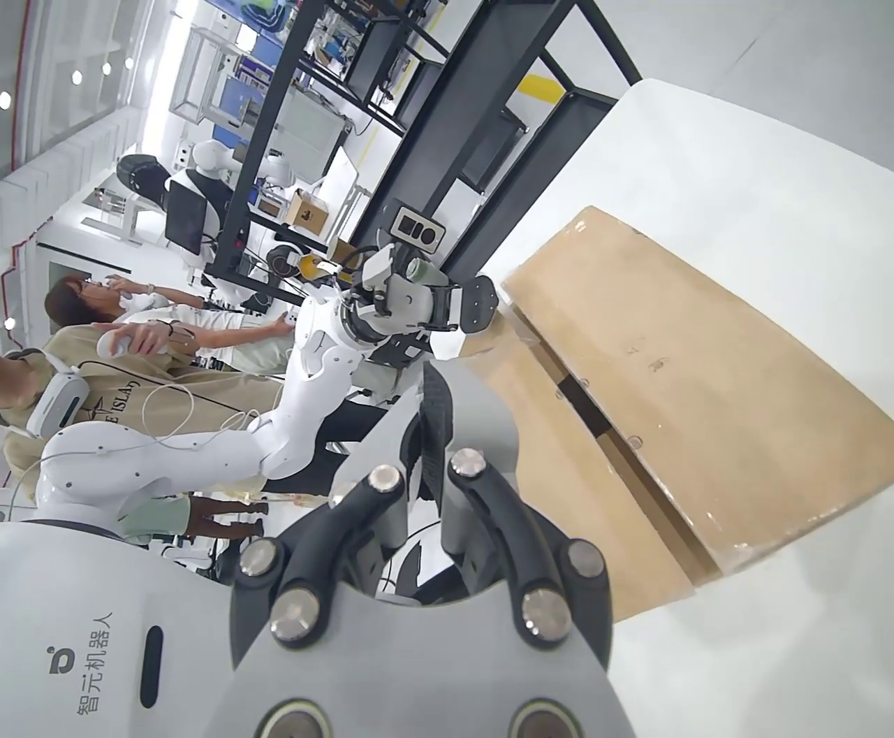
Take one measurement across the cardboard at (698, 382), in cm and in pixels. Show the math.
Physical span ≈ 13.1 cm
Endpoints: (633, 461), (758, 311)
Span in pixels = √((758 - 633)² + (461 - 311)²) = 195 px
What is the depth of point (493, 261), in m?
0.67
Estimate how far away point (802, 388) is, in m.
0.18
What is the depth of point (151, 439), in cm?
43.9
